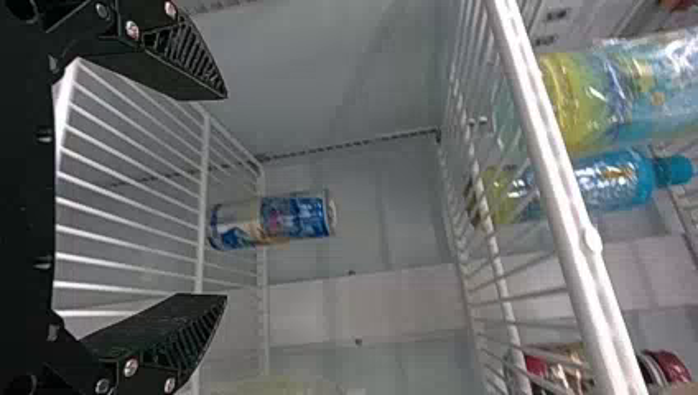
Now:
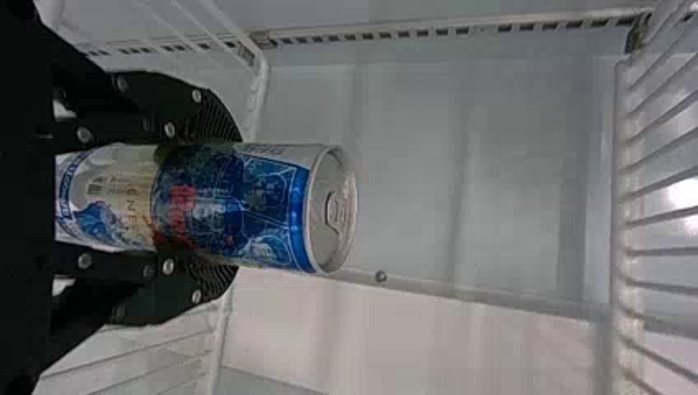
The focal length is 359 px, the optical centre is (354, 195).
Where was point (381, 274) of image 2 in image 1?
[350, 270]
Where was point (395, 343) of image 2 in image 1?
[366, 300]
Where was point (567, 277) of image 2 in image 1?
[440, 248]
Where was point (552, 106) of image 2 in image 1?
[415, 169]
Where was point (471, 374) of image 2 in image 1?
[406, 303]
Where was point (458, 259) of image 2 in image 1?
[388, 252]
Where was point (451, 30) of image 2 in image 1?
[361, 142]
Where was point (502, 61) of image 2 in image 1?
[388, 151]
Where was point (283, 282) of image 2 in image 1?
[298, 287]
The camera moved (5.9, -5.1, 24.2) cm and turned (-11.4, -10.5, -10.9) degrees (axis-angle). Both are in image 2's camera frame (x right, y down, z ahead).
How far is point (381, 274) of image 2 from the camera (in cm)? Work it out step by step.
Same point in image 1: (350, 270)
Lens distortion: small
Without the rotation = (350, 270) rotated by (11.4, 10.5, 10.9) degrees = (408, 202)
Disparity in y = 202 - 274 = -72 px
Pixels from centre = 202 - 195 = 7 px
Depth = (focal length * move down - pixels from centre * move ahead) / disparity = (359 * (-5.1) - 7 * 24.2) / (-72) = (-1830.9 - 169.4) / (-72) = -2000.3 / (-72) = 27.8 cm
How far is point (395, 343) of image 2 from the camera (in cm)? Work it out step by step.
Same point in image 1: (366, 300)
Lens distortion: small
Without the rotation = (366, 300) rotated by (11.4, 10.5, 10.9) degrees = (418, 234)
Disparity in y = 234 - 343 = -109 px
Pixels from centre = 234 - 195 = 39 px
Depth = (focal length * move down - pixels from centre * move ahead) / disparity = (359 * (-5.1) - 39 * 24.2) / (-109) = (-1830.9 - 943.8) / (-109) = -2774.7 / (-109) = 25.5 cm
